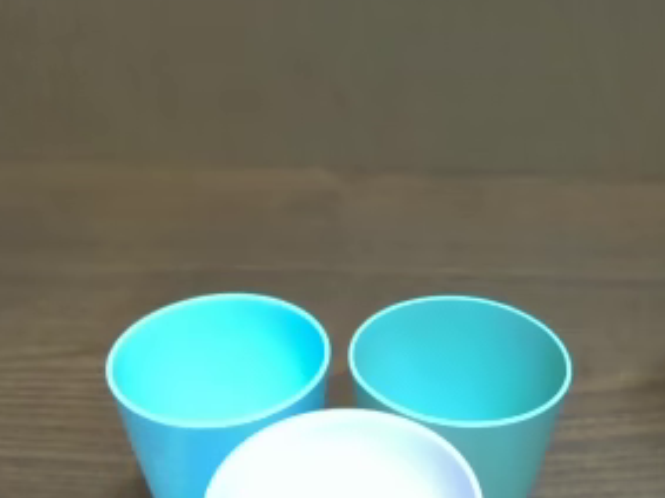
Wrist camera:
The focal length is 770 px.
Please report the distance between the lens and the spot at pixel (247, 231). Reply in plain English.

About 53.2 centimeters.

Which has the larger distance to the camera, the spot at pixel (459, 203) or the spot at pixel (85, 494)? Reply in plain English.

The spot at pixel (459, 203), it's more distant.

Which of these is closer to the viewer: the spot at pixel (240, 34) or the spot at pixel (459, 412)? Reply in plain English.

The closer one is the spot at pixel (459, 412).

